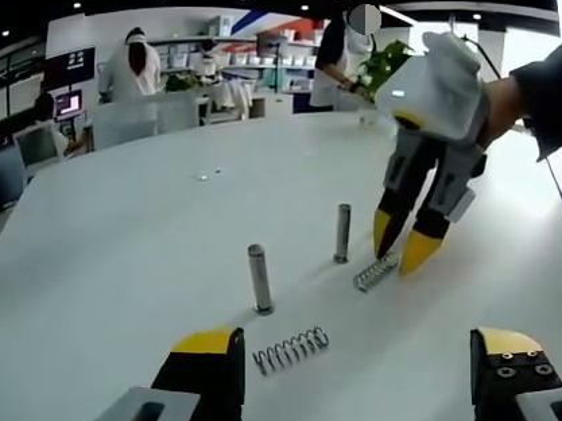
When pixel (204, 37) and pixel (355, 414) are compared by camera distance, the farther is pixel (204, 37).
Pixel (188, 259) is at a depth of 0.29m.
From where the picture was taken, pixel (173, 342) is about 0.19m away.
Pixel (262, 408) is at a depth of 0.14m.
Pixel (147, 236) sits 0.33m from the camera.
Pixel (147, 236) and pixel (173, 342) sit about 0.18m from each other.
